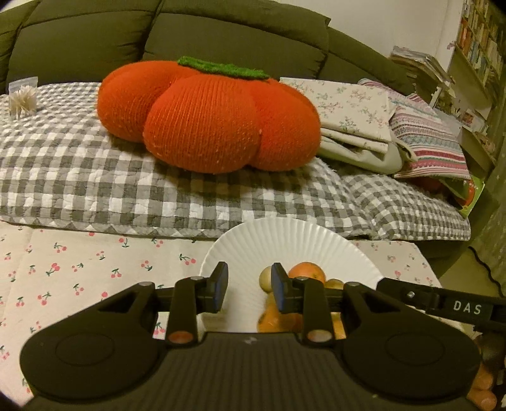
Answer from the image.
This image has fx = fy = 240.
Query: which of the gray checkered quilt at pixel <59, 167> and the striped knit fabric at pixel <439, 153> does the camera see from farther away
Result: The striped knit fabric
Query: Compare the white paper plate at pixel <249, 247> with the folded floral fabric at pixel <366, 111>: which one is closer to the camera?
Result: The white paper plate
